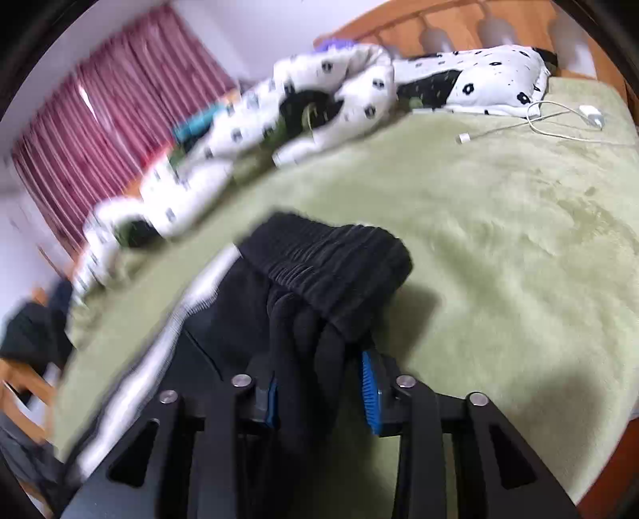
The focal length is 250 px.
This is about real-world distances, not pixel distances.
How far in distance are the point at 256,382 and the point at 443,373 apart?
0.285 feet

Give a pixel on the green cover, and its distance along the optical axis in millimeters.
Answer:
(499,239), 135 millimeters

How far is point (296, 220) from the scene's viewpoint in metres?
0.15

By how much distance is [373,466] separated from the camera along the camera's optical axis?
0.09 metres

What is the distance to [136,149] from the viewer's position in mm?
1561

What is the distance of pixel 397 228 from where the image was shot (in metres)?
0.19

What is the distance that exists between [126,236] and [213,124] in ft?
1.37

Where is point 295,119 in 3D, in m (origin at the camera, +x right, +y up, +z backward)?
(-0.063, 0.336, -0.467)

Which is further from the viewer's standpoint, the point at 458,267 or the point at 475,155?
the point at 475,155

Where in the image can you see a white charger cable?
(590,113)

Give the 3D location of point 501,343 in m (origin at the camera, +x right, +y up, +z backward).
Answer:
(0.089, -0.036, -0.096)

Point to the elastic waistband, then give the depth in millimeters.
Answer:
(331, 256), 121 millimeters

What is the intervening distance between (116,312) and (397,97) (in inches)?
36.06

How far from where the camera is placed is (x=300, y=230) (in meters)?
0.14

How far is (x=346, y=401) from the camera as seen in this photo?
109mm

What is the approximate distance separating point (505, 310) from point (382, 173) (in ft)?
0.74

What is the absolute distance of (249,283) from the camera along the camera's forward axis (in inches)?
5.47

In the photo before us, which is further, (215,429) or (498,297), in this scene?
(498,297)

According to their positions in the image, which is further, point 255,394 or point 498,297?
point 498,297

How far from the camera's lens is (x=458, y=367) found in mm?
101

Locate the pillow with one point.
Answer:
[479,80]
